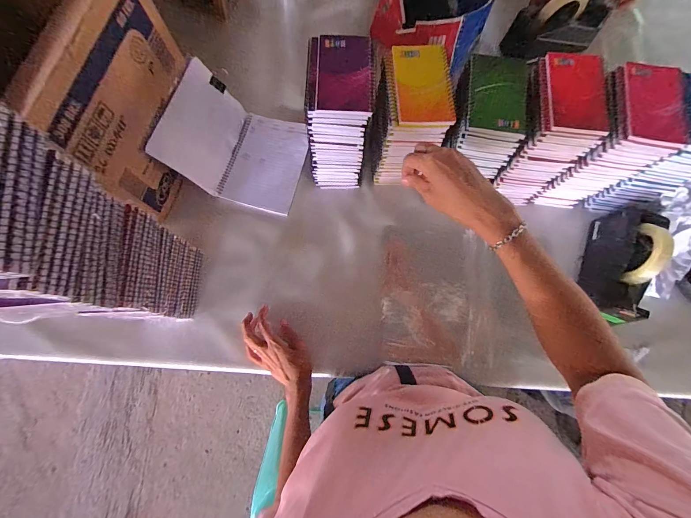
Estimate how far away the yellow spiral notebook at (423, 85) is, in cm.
46.2
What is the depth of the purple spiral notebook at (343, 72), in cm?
46.4
